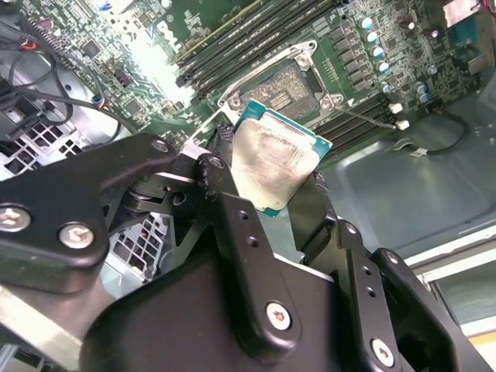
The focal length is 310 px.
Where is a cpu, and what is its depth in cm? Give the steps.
Pixel: (276, 158)
Opposite edges: (233, 140), (303, 181)
Size in the image = √((303 − 233)² + (181 − 140)²) = 81 px
Physical size ≈ 4.1 cm
Depth = focal length × physical size ÷ size in the image = 310 × 4.1 ÷ 81 = 15.7 cm
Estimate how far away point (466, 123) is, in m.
0.260
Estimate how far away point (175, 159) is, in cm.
10.7
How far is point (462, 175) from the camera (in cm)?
23.2
